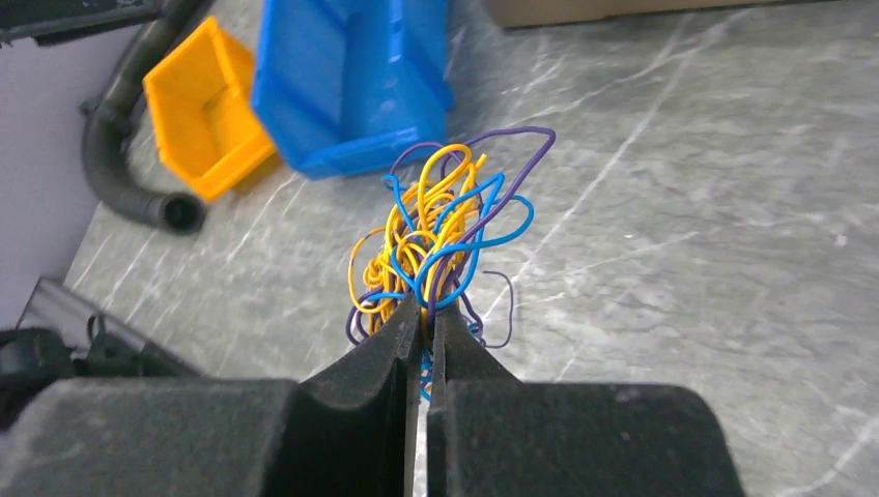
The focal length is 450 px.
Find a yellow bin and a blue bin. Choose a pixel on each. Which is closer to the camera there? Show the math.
Yellow bin: at (211, 139), depth ≈ 57.4 cm
Blue bin: at (352, 95), depth ≈ 49.8 cm
Depths: 49.8 < 57.4
Closer: blue bin
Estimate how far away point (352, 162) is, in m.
0.420
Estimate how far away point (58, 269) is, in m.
0.675
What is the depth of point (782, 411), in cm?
28.1
